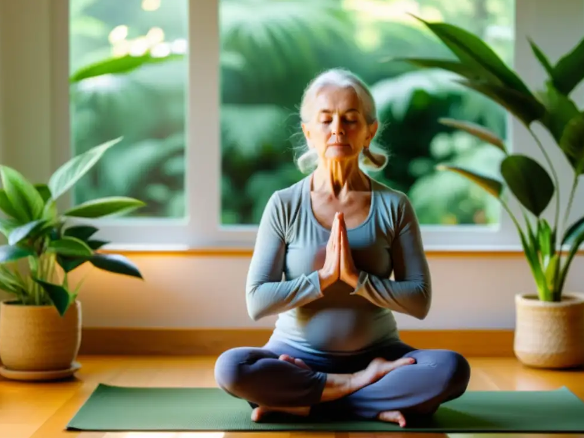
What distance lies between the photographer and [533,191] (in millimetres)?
3333

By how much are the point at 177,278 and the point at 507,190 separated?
4.84 ft

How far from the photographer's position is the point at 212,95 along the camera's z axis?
3.84 m

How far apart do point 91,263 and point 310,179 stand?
44.3 inches

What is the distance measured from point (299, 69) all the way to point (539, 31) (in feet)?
3.36

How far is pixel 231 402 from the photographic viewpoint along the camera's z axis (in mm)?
2845

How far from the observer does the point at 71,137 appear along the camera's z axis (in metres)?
3.88

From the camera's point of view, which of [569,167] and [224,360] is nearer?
[224,360]

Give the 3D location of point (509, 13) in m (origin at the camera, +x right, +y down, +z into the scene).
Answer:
(0.93, -0.88, 3.90)

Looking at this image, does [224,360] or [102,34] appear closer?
[224,360]

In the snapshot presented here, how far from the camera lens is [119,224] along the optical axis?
3892 mm

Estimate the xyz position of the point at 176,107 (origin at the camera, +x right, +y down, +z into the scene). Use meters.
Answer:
(-0.50, -0.48, 3.94)

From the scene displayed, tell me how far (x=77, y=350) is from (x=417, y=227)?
4.62 ft

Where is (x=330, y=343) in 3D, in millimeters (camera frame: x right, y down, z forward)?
(110, 360, 2634)

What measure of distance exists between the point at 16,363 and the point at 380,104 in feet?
6.06

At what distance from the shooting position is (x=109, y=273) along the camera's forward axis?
3.77m

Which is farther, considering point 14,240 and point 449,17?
point 449,17

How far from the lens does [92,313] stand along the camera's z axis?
376 centimetres

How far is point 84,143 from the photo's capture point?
3934 millimetres

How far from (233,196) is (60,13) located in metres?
1.05

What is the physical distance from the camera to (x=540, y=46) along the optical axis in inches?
152
